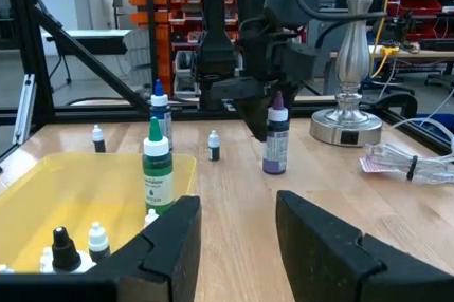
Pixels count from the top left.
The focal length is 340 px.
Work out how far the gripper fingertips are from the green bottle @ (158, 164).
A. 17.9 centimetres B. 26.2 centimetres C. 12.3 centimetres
B
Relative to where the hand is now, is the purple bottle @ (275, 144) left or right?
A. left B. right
B
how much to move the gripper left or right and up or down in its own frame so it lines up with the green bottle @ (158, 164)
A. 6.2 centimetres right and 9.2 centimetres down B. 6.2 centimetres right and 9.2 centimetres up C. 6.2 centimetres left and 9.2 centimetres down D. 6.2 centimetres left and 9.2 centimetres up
C
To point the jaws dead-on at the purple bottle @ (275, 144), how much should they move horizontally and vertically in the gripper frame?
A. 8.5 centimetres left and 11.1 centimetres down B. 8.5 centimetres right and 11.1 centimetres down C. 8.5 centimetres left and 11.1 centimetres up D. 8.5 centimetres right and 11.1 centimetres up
B
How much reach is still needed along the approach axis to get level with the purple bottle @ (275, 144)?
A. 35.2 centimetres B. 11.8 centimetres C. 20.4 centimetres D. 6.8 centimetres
A
